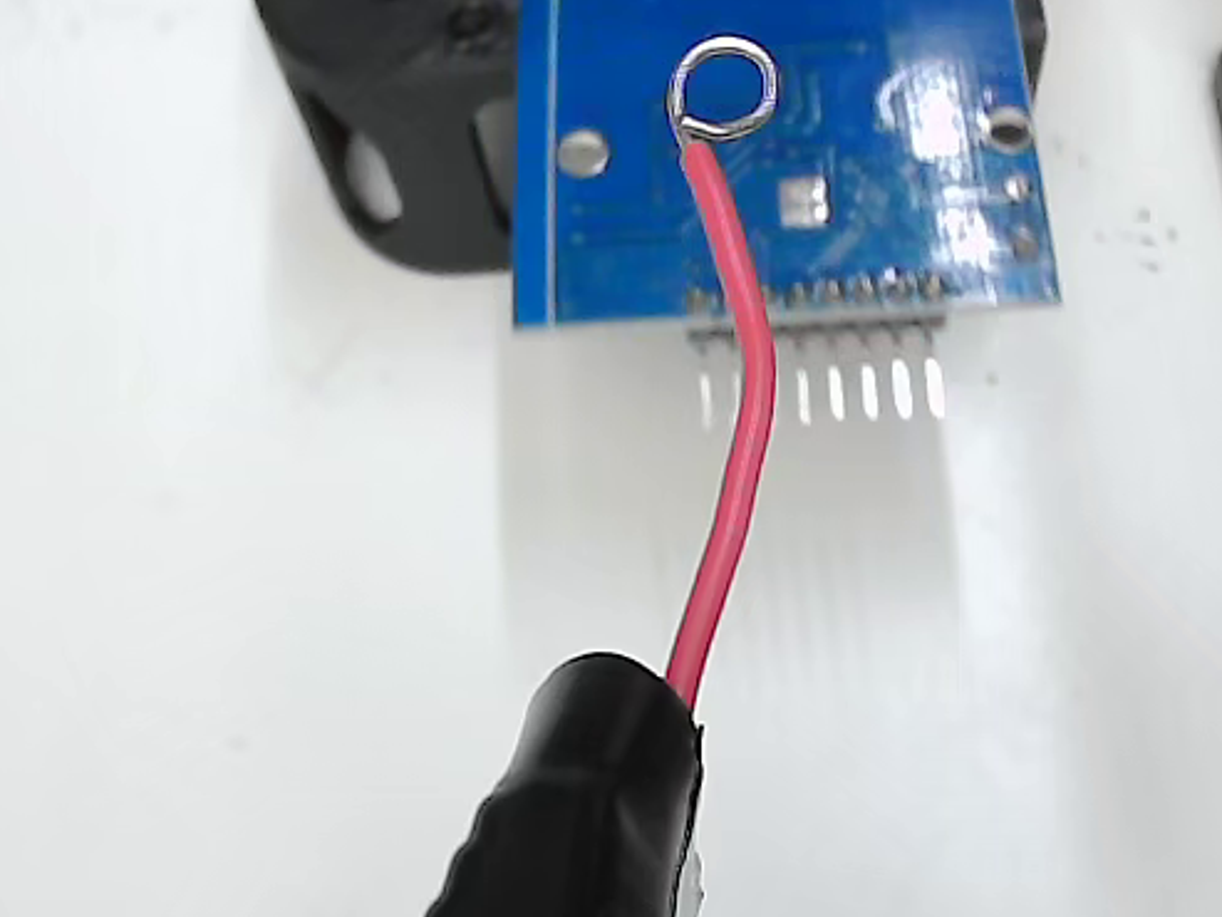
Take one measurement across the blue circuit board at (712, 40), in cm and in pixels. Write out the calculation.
Real size ≈ 8.6 cm
Opposite edges: (521, 49), (1014, 26)
Size in the image = √((1014 - 521)² + (49 - 26)²) = 494 px
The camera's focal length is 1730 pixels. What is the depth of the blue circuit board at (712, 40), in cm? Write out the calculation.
Distance from the camera = focal length × real size / size in the image = 1730 × 8.6 / 494 = 30.1 cm
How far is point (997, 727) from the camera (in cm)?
31.6
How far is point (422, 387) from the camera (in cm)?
35.0
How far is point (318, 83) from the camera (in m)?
0.30
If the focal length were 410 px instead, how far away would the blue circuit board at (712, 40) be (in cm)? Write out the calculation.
Distance from the camera = focal length × real size / size in the image = 410 × 8.6 / 494 = 7.1 cm
